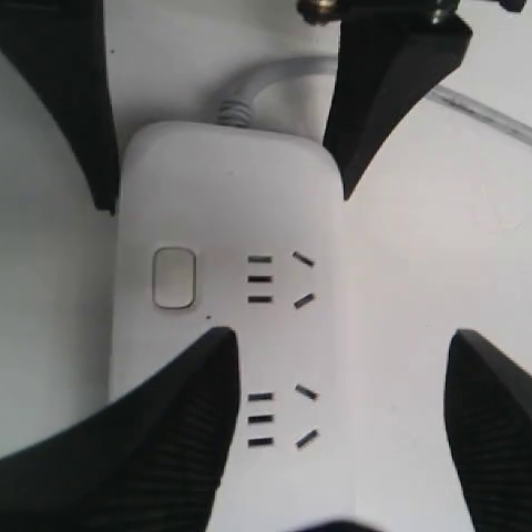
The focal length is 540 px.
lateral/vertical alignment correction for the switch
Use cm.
Jog 4.8 centimetres to the left and 1.3 centimetres up.
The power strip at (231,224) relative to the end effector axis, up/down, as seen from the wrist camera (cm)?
That's 2.1 centimetres up, gripper frame.
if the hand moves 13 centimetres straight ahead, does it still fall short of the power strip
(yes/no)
No
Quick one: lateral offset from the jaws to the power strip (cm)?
3.3 centimetres to the left to line up with the power strip.
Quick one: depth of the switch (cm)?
15.9 centimetres from the camera.
